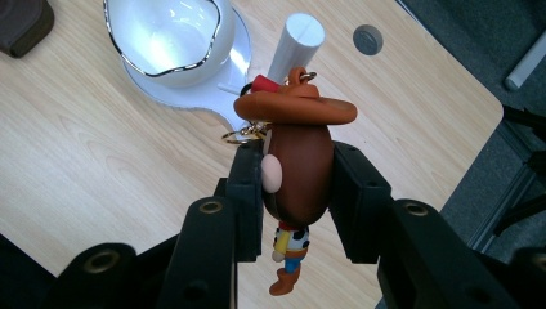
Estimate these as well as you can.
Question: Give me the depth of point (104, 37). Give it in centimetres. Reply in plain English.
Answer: About 36.2 cm.

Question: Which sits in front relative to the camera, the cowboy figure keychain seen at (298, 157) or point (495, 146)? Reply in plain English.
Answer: The cowboy figure keychain seen at (298, 157) is nearer.

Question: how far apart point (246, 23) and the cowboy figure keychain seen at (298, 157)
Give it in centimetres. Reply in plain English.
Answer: About 36.1 cm, straight-line.

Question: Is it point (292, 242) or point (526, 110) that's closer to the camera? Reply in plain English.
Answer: Point (292, 242) sits closer.

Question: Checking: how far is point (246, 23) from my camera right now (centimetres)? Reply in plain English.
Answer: That's 39.6 cm.

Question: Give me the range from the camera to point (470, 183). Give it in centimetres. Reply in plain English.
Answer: About 116.5 cm.

